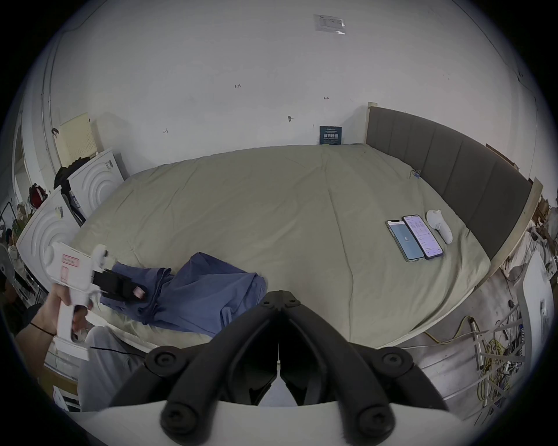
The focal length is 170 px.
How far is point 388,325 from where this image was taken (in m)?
0.224

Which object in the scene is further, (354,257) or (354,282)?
(354,257)

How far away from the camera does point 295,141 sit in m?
1.134

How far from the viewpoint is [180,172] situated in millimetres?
844

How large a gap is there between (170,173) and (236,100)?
66.3 centimetres

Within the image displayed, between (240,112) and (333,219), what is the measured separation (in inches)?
40.19

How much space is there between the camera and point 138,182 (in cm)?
83.2

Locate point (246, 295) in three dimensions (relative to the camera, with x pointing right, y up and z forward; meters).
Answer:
(-0.059, -0.129, 0.273)

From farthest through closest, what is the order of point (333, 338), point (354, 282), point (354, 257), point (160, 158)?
point (160, 158), point (354, 257), point (354, 282), point (333, 338)

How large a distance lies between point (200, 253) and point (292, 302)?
12.45 inches

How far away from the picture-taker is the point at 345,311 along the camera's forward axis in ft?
0.855

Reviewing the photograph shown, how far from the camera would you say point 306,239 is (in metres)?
0.399

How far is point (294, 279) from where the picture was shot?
32.1cm

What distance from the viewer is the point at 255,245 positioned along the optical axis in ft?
1.288

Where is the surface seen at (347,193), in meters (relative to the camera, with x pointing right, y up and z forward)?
(0.235, 0.103, 0.531)

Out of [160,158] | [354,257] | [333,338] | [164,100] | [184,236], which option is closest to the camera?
[333,338]

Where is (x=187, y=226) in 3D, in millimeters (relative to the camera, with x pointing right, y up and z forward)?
(-283, -11, 457)

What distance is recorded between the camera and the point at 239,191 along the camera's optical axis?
59.0 centimetres

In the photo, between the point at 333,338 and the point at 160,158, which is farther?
the point at 160,158

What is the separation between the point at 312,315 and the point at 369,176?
69.0 cm

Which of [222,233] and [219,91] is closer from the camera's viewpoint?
[222,233]

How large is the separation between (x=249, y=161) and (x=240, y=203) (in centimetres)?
39.7

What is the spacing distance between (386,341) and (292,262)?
25.6cm
